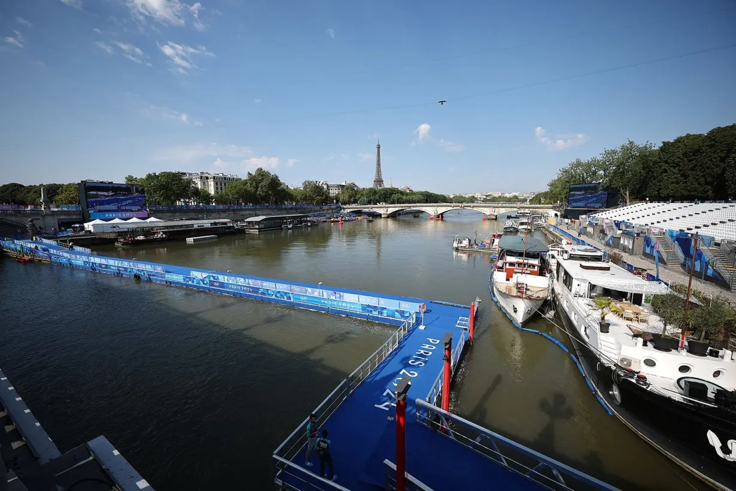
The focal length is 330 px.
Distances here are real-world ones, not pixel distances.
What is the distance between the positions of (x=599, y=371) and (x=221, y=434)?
567 inches

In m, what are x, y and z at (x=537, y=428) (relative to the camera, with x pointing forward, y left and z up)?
(11.94, -6.07, -6.57)

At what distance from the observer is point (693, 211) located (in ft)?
116

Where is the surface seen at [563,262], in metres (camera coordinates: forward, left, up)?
(21.53, -12.70, -1.10)

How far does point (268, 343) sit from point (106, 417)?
724cm

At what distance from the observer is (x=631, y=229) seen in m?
39.9

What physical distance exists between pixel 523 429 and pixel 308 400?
26.3ft

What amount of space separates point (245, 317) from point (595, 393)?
64.0 ft

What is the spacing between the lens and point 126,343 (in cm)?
1842

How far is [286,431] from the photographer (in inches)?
458

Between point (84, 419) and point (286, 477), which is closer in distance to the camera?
point (286, 477)

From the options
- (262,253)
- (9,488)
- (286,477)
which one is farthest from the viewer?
(262,253)

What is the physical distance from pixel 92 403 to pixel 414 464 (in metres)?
13.1

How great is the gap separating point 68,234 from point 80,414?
57.9 meters

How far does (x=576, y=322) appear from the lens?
16.6m

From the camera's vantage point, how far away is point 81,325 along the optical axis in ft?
69.2

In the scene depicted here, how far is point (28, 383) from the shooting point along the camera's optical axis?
14.7 m

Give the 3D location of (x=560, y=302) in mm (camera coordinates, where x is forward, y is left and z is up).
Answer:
(20812, -12049, -3542)

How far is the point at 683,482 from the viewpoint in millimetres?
9844

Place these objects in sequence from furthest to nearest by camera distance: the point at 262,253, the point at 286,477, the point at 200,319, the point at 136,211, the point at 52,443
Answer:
the point at 136,211 > the point at 262,253 > the point at 200,319 > the point at 286,477 > the point at 52,443

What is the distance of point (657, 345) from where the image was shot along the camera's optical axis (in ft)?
36.6

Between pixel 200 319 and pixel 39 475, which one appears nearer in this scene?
pixel 39 475

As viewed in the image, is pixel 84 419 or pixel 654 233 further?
pixel 654 233
